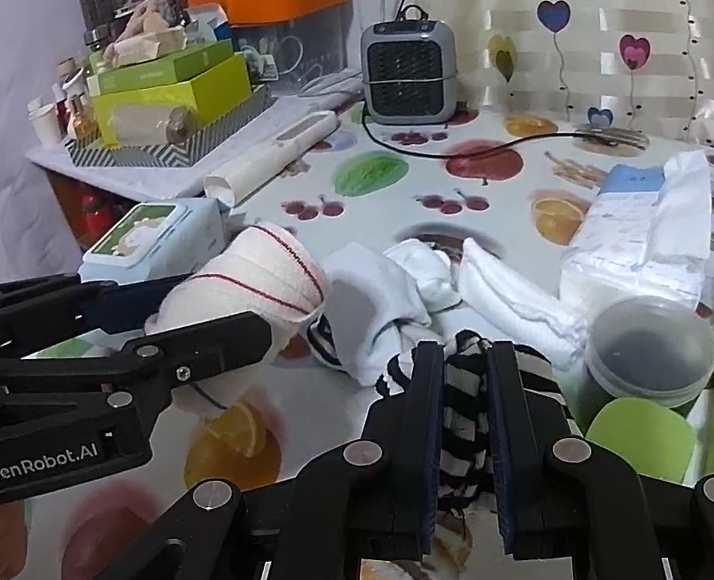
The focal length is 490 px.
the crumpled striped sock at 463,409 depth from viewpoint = 4.6 in
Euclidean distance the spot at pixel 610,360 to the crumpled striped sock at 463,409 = 5.1 in
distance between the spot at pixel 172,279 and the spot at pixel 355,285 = 4.3 in
